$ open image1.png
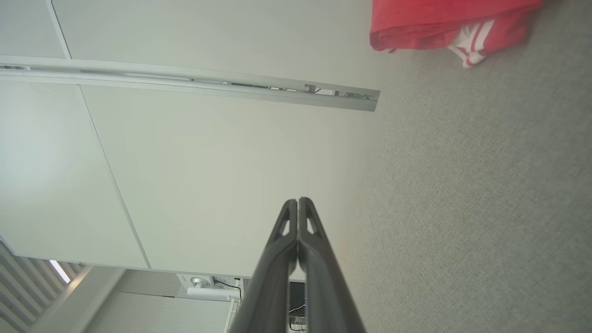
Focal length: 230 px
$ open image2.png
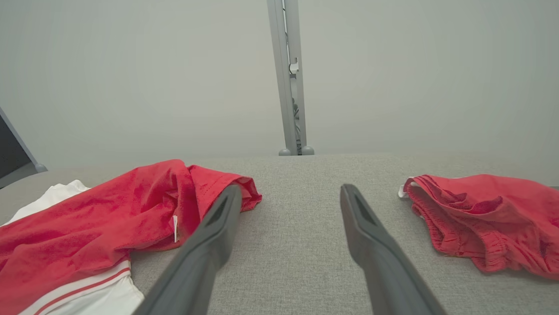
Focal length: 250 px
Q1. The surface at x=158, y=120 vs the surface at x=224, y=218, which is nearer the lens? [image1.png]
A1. The surface at x=158, y=120 is closest.

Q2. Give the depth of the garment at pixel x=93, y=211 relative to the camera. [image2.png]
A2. 32.6 centimeters.

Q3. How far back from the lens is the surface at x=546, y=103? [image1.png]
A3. It's about 12.6 centimeters away.

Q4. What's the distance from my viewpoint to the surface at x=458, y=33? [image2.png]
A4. 58.9 centimeters or so.

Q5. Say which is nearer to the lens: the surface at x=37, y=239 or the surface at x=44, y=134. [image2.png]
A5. The surface at x=37, y=239.

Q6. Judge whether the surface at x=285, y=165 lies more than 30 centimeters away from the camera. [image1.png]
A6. Yes.

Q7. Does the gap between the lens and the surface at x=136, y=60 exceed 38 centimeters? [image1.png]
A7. Yes.

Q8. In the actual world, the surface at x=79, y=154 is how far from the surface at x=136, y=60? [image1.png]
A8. Roughly 37.4 centimeters in a straight line.

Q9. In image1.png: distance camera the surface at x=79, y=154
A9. Its depth is about 68.2 centimeters.

